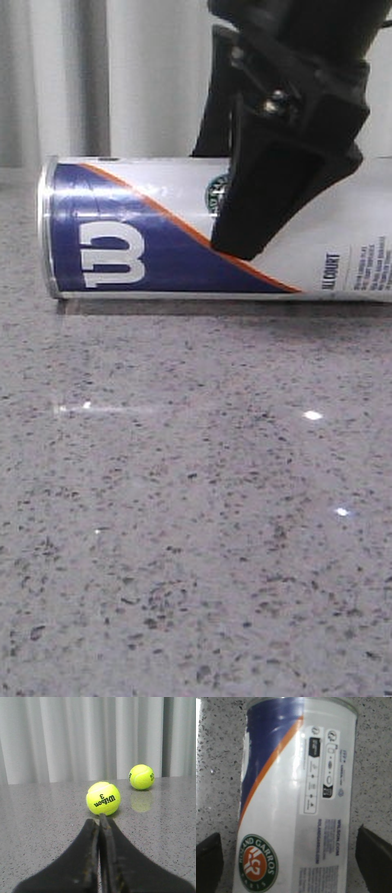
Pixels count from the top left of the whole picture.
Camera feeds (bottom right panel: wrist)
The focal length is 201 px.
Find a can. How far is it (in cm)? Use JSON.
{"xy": [295, 791], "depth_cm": 9.5}
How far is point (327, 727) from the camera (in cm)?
9.9
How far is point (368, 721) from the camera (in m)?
0.19
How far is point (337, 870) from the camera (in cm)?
10.4
